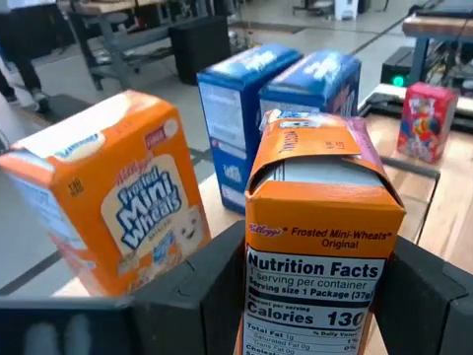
- If this picture were projected onto a screen, which side would the red box at (x=429, y=100) be on for the audience in front: left or right?
- Right
- Suppose the photo fades out column by column, beginning on the left. Is the orange box at (x=101, y=171) gone before the middle of the picture?
- Yes
- Which side should I shove the orange box at (x=101, y=171) from, right or left, so it slides out of the frame across the closer side edge?
- Right
